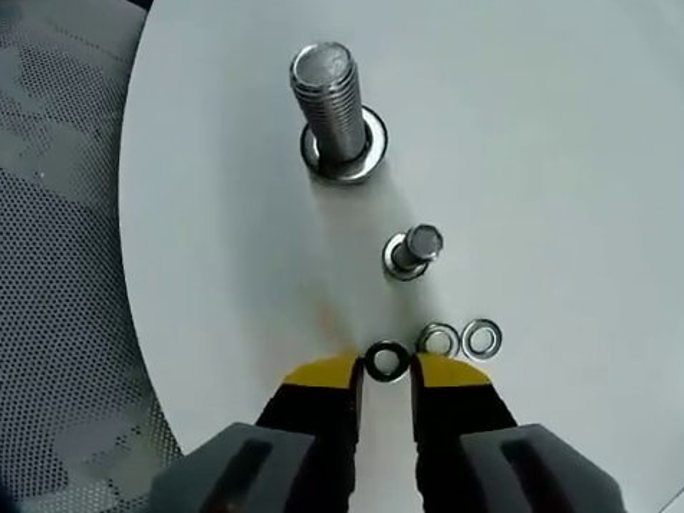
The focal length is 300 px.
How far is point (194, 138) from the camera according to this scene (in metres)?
0.150

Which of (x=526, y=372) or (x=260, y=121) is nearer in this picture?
(x=526, y=372)

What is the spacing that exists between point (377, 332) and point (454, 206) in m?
0.067

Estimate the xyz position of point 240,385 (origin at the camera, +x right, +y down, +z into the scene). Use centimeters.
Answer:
(-5.1, 6.5, 13.7)

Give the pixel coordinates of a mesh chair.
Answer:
(25, 211)

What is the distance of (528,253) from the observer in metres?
0.124

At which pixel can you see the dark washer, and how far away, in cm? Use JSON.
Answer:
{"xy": [387, 359], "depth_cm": 12.8}

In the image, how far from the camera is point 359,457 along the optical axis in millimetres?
127

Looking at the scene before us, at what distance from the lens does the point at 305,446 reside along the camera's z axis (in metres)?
0.064

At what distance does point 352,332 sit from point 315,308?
0.065 ft

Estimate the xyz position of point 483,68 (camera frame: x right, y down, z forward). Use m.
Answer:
(0.078, -0.104, 0.132)

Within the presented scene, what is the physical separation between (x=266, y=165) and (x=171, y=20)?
0.620 feet

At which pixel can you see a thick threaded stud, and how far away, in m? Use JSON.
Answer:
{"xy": [331, 108], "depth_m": 0.081}

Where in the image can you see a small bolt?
[410,250]

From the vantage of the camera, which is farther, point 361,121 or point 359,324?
point 359,324

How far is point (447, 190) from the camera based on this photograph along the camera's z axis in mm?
130

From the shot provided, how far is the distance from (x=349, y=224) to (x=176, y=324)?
0.107 meters

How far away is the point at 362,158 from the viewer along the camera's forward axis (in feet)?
0.385

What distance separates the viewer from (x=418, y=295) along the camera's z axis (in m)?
0.129

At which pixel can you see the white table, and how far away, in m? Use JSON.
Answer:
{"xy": [585, 96], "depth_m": 0.122}

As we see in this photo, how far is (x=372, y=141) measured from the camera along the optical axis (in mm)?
117
